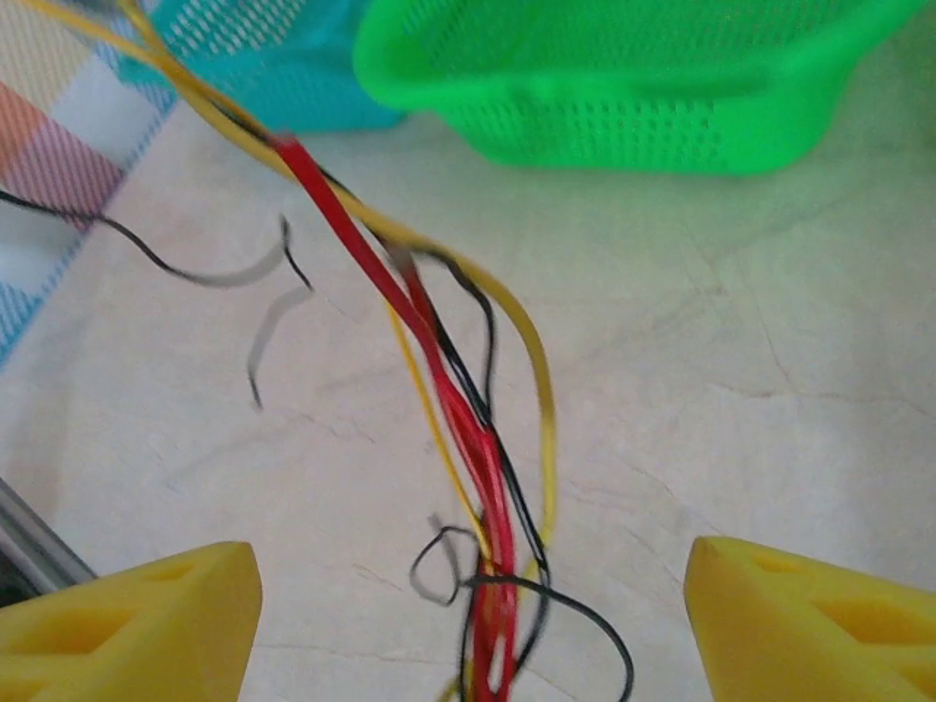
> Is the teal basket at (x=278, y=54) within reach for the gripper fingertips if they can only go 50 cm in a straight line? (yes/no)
yes
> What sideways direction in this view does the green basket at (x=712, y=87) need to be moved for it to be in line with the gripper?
left
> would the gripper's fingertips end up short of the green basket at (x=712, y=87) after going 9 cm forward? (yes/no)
yes
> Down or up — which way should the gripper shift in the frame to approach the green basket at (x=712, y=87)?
up
